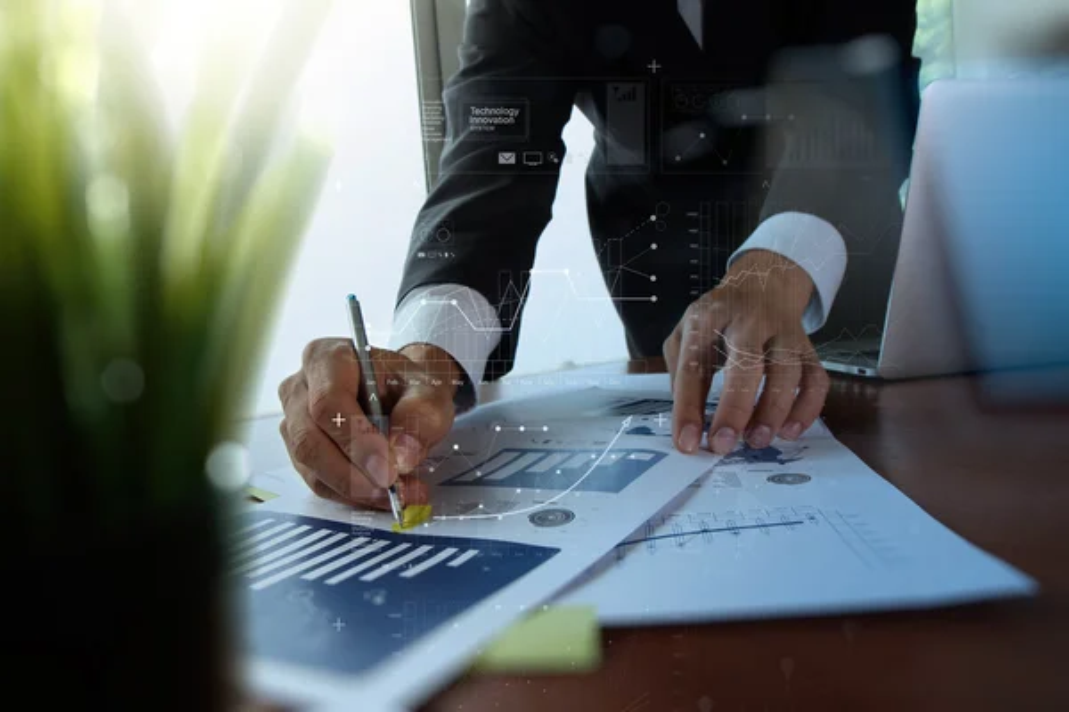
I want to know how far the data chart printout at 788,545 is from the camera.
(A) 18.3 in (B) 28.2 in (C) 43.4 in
A
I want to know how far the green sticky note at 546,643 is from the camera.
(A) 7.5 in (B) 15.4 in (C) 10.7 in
B
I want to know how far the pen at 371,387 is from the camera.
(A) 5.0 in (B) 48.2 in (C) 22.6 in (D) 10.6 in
C
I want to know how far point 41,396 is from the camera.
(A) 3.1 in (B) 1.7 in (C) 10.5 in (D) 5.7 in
C
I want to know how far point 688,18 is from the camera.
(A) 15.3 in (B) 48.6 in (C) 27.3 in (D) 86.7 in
C
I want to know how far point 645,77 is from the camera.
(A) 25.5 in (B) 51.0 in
A
